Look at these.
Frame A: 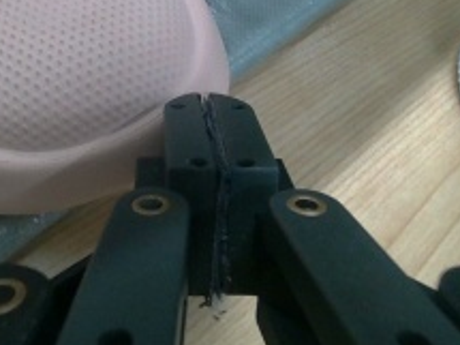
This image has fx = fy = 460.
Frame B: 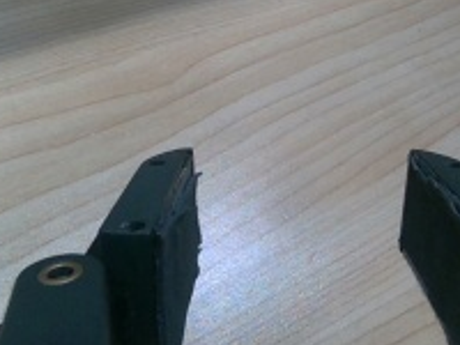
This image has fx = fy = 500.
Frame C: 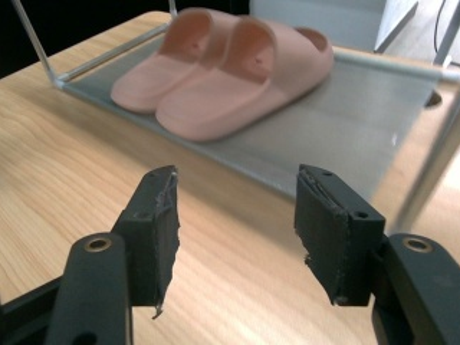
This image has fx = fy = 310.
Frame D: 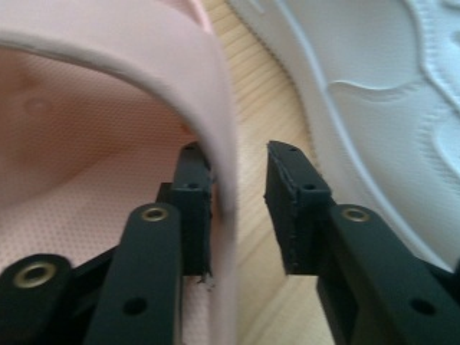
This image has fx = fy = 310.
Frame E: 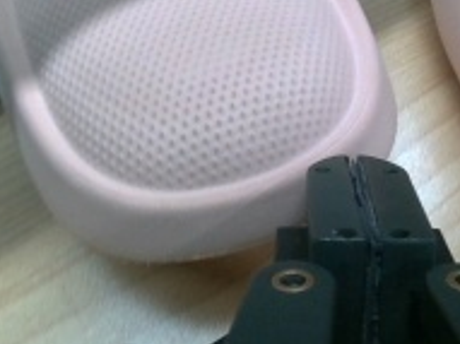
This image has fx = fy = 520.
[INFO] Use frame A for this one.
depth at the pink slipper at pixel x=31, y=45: 101 mm.
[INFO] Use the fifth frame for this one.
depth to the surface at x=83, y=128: 118 mm.
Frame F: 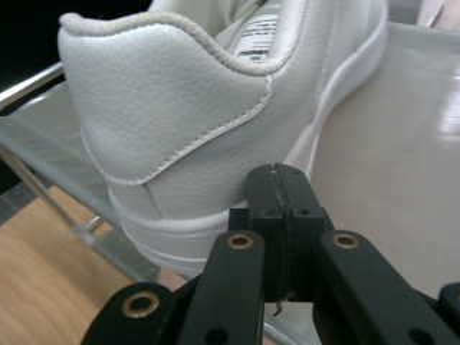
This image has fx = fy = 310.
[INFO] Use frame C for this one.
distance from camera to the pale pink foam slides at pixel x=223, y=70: 375 mm.
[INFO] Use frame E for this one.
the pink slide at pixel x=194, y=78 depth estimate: 118 mm.
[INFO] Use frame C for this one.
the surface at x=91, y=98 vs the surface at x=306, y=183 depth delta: 312 mm.
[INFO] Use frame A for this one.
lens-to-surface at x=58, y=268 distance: 117 mm.
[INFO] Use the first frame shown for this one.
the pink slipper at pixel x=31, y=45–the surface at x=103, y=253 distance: 62 mm.
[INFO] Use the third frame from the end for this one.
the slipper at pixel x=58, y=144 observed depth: 127 mm.
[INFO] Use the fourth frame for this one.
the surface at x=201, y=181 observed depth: 80 mm.
